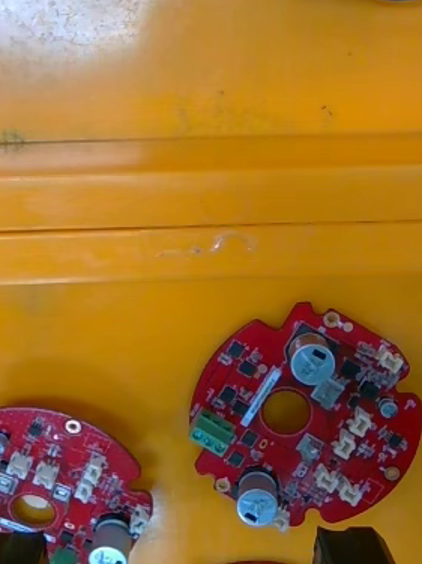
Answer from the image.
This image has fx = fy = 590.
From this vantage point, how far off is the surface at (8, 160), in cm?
19.1 cm
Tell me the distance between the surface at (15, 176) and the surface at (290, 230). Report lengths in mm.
75 mm
